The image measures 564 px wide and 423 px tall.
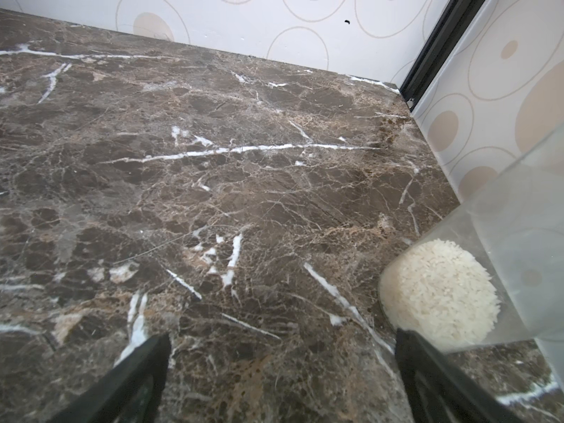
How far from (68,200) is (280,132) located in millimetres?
195

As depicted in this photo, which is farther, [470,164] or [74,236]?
[470,164]

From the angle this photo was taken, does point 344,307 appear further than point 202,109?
No

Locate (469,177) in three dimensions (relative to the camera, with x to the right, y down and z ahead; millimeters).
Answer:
(250, -42, 315)

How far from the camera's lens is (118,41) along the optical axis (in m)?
0.304

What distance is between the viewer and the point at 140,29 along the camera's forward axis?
1.150 ft

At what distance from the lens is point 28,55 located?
25.6 centimetres

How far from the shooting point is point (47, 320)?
135 mm

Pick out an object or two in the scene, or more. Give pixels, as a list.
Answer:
- clear jar (531, 238)

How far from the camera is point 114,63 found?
277 millimetres

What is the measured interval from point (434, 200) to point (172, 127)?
0.279 meters

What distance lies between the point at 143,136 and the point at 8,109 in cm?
11.6

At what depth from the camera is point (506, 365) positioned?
0.169m

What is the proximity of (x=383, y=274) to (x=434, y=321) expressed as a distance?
4.2cm

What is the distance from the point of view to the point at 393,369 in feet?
0.505

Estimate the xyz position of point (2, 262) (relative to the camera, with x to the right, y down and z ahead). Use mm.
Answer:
(-172, 29, 146)

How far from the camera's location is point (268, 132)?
26.0 cm

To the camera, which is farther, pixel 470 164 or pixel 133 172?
pixel 470 164
